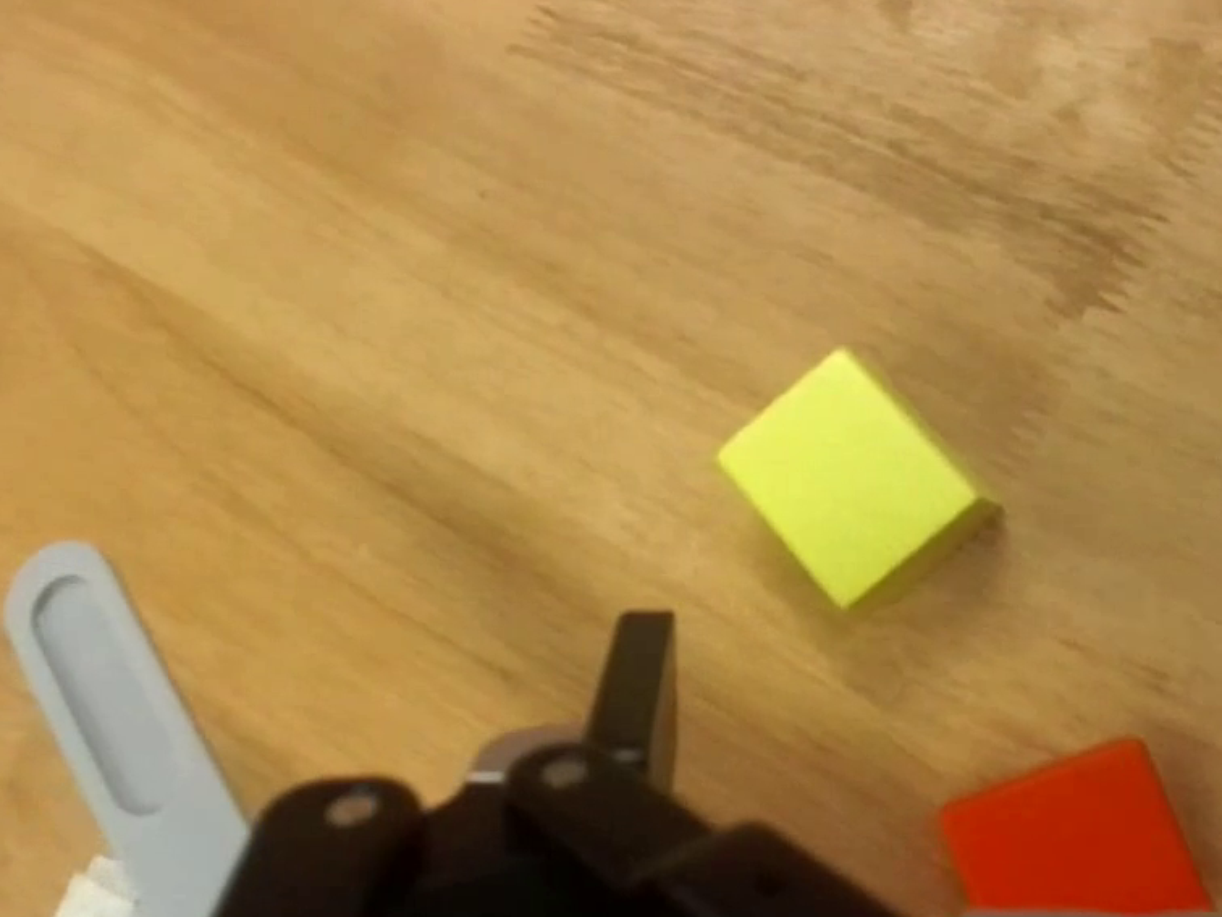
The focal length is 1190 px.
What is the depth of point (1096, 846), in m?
0.172
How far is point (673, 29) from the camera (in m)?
0.242
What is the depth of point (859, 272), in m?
0.225
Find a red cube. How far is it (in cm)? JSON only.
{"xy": [1080, 835], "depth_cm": 17.3}
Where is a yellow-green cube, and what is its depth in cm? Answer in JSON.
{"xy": [851, 481], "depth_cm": 18.9}
